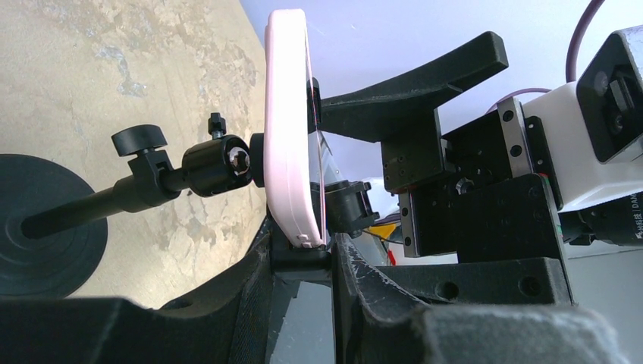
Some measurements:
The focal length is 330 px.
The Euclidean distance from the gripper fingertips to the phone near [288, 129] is 3 inches.
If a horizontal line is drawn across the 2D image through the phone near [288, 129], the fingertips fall below it.
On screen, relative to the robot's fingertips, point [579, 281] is lower.
